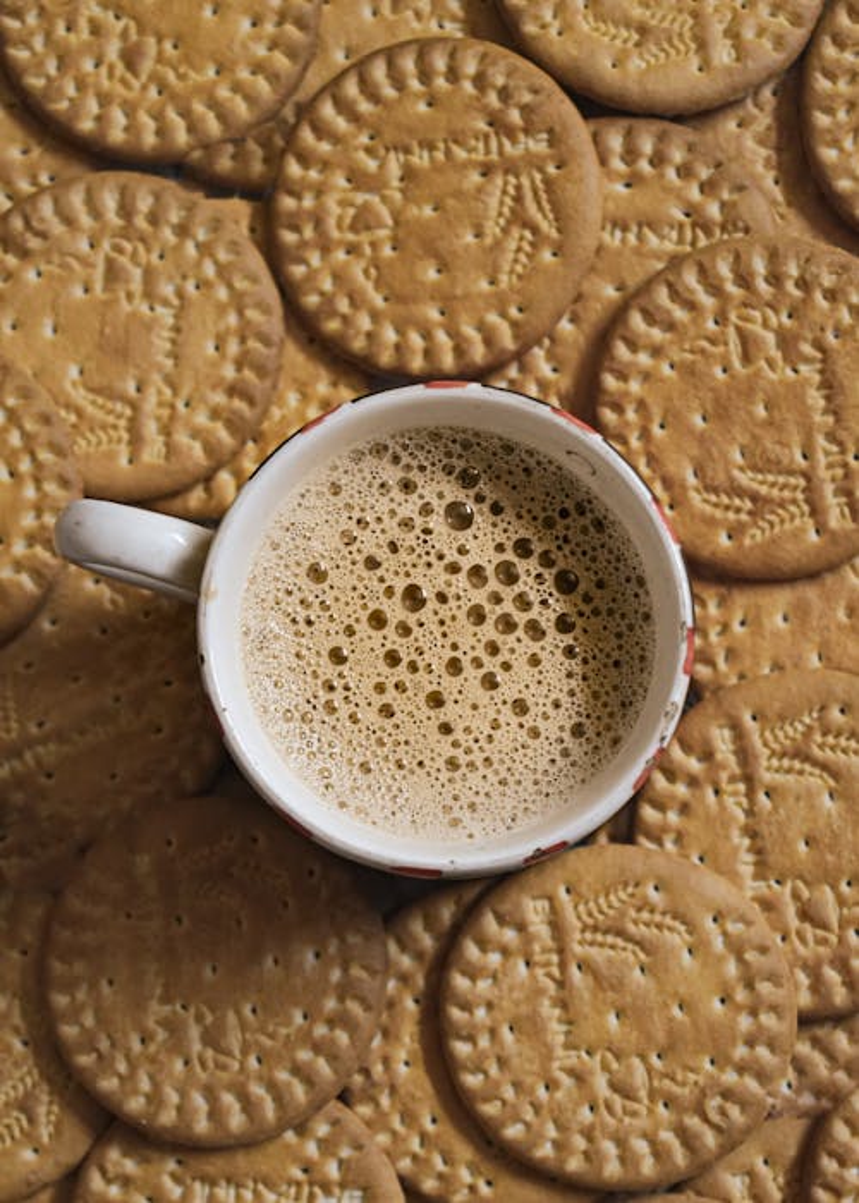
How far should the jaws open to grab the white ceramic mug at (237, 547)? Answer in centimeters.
8.3

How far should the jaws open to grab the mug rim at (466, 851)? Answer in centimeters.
8.4

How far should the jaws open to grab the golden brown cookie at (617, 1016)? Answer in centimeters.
6.5

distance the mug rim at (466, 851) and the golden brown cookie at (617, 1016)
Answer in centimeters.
5.5

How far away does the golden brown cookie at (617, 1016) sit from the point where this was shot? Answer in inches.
16.1

